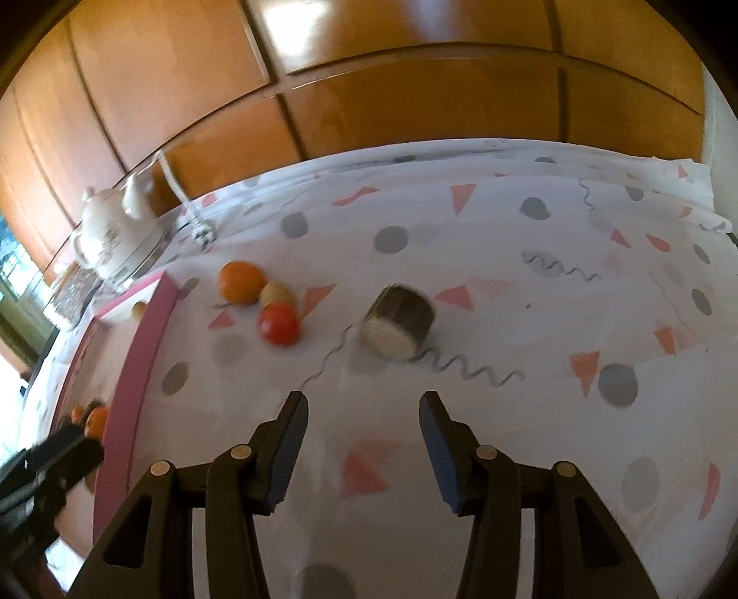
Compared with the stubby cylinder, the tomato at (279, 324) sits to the left in the photo.
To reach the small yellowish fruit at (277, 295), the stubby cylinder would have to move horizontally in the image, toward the left.
